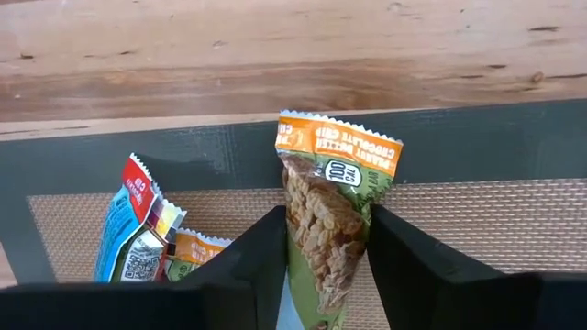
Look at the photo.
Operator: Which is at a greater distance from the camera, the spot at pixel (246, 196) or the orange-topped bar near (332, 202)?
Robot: spot at pixel (246, 196)
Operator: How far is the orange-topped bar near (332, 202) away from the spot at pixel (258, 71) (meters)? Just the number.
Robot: 0.052
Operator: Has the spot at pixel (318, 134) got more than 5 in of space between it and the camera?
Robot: no
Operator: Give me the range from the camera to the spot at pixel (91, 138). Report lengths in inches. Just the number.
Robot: 4.8
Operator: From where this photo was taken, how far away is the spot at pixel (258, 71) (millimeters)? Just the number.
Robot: 102
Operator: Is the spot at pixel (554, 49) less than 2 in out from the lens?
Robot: no
